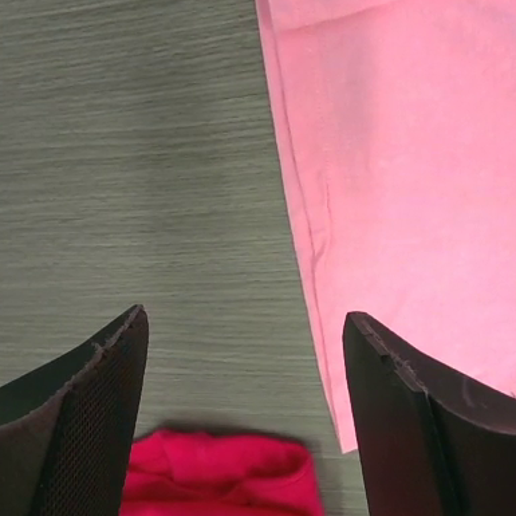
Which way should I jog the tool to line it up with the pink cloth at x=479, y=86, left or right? Right
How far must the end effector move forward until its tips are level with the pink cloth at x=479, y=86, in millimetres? 125 millimetres
